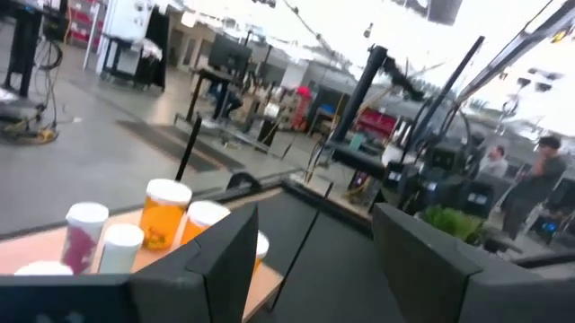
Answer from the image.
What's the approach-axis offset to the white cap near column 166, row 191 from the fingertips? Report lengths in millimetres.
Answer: 218 millimetres
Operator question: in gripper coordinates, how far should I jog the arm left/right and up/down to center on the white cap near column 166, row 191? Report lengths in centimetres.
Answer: 16 centimetres to the left / 9 centimetres down
